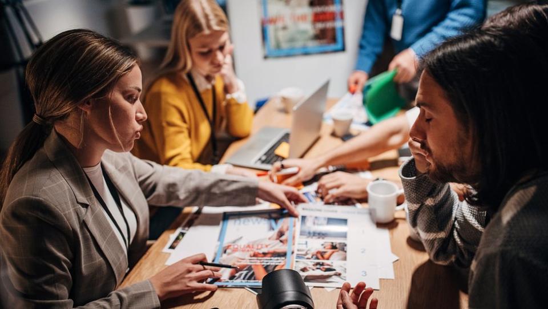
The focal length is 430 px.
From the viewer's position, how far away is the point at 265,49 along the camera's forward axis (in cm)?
253

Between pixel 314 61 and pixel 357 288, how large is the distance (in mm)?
1813

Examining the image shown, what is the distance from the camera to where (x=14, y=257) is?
94cm

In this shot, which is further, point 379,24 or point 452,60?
point 379,24

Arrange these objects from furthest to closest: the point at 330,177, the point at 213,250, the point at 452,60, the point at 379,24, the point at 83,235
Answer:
the point at 379,24, the point at 330,177, the point at 213,250, the point at 83,235, the point at 452,60

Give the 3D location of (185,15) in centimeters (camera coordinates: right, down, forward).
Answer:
(-36, -57, 179)

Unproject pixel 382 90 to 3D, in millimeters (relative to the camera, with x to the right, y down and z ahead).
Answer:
(510, -299, 2037)

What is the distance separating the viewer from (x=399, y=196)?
1404mm

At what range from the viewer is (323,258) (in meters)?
1.18

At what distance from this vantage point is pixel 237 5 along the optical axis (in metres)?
2.49

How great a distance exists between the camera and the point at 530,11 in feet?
3.40

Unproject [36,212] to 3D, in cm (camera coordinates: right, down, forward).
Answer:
(-52, 13, 96)

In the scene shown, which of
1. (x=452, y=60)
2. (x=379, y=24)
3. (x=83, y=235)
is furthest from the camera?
(x=379, y=24)

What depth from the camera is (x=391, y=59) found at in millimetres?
2910

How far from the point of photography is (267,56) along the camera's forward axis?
2549 mm

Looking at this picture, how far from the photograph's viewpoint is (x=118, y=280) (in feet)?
3.78

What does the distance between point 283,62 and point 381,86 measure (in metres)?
0.75

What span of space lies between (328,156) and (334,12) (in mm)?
1192

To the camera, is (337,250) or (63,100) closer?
(63,100)

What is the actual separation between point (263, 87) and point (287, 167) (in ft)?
3.78

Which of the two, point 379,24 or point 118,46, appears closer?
point 118,46

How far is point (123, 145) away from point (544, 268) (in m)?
0.96

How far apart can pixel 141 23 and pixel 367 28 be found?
2.82 meters
